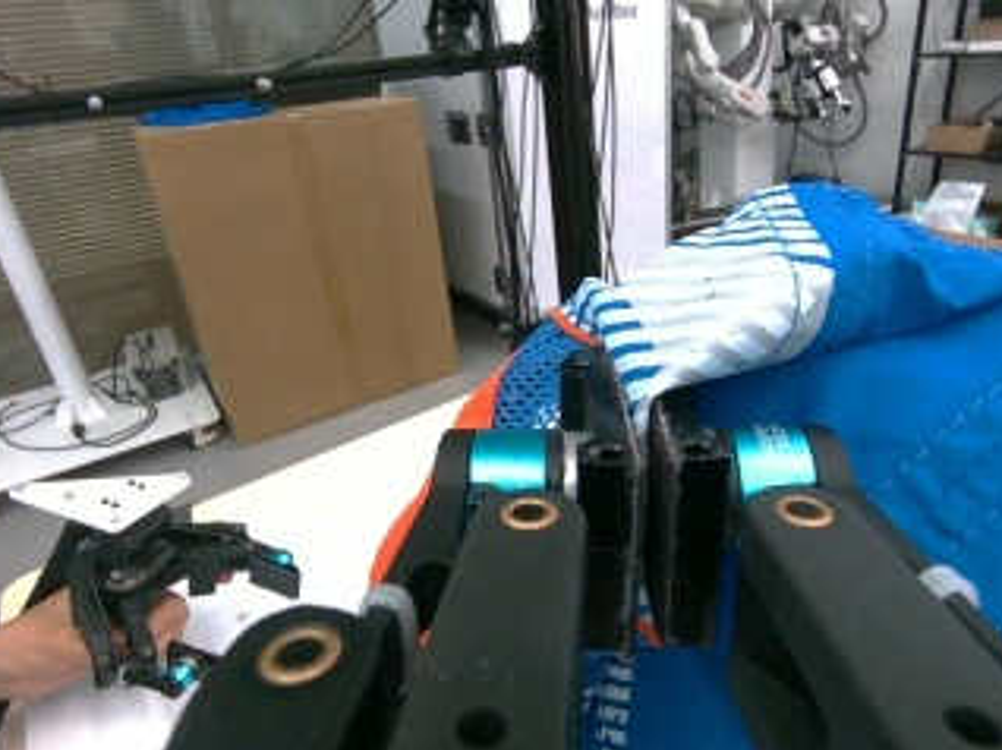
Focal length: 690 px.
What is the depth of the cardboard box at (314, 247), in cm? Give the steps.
Physical size: about 74.3 cm
Edge pixels: (181, 288), (435, 212)
Size in the image = sqrt((435 - 181)^2 + (288 - 212)^2) = 265 px
Distance = focal length * physical size / size in the image = 690 * 74.3 / 265 = 193.5 cm
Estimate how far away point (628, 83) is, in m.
2.221
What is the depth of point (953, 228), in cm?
239.3
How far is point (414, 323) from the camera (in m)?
2.223
